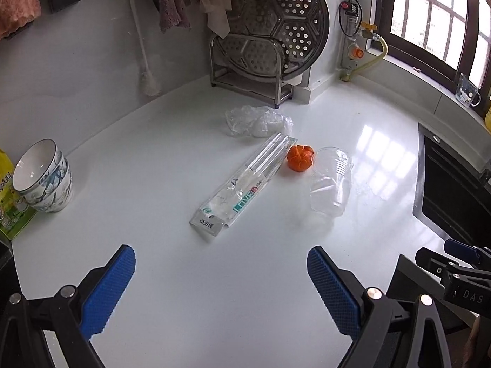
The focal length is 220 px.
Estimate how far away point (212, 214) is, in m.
0.305
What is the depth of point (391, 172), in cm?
33.6
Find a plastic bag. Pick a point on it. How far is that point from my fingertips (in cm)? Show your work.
Where the fingertips would meet: at (220, 243), depth: about 13.1 cm
Plastic bag: at (257, 122), depth: about 38.1 cm
Ahead = object depth - fingertip depth = 38.1 - 13.1 = 25.0 cm
Right of the fingertips: about 6.7 cm
Down from the fingertips: about -15.5 cm
Straight-line distance = sqrt(ahead^2 + right^2 + down^2) = sqrt(25.0^2 + 6.7^2 + (-15.5)^2) = 30.2 cm
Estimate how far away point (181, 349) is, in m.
0.190
